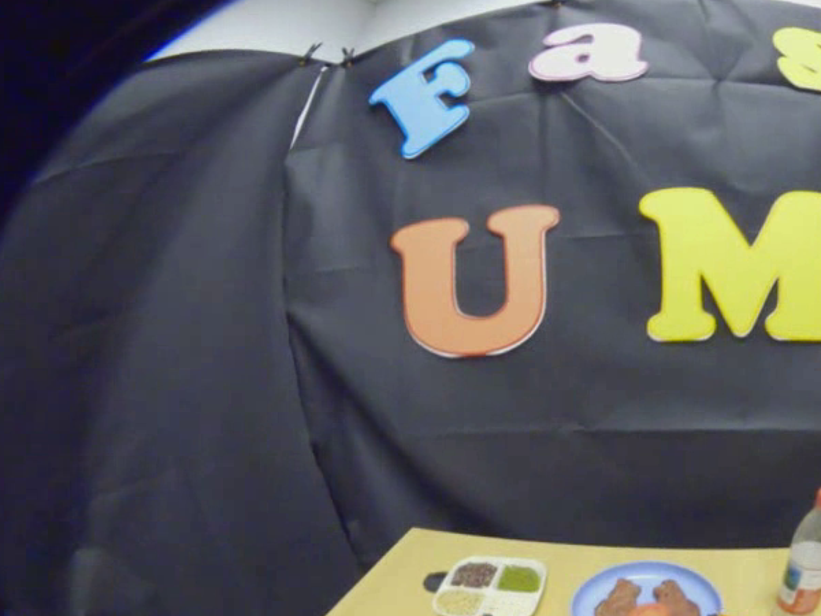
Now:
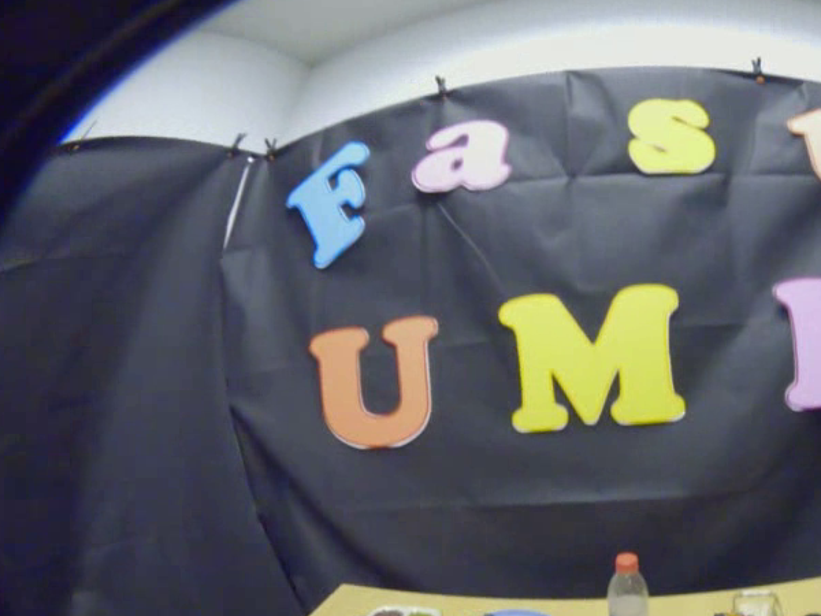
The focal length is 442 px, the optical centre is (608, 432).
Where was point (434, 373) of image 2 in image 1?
[551, 268]
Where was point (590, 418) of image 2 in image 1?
[741, 329]
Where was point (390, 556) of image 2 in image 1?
[476, 492]
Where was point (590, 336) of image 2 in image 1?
[748, 237]
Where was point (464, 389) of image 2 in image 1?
[587, 288]
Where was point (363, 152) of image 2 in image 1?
[466, 47]
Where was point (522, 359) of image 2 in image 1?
[664, 256]
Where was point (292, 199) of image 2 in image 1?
[376, 95]
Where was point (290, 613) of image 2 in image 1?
[344, 569]
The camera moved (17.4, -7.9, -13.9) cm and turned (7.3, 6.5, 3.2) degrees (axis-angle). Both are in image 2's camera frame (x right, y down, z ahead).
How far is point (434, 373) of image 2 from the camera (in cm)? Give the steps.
In image 1: (551, 268)
Lens distortion: too large to triangulate
Depth ≈ 86.2 cm
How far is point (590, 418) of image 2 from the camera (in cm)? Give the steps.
In image 1: (741, 329)
Lens distortion: too large to triangulate
Depth ≈ 88.7 cm
